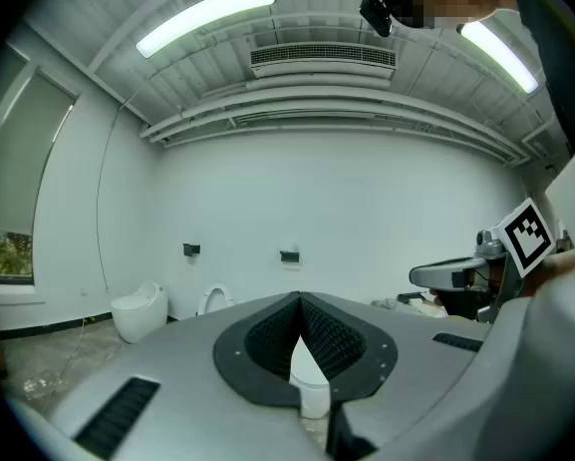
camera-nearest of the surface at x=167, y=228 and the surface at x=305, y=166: the surface at x=305, y=166
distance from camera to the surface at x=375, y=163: 5 ft
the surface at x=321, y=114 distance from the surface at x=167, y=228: 8 ft
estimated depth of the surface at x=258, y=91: 4 ft
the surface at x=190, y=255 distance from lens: 5 ft
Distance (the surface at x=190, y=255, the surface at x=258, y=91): 6 ft
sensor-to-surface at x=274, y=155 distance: 5 ft
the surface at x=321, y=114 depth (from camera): 5 ft
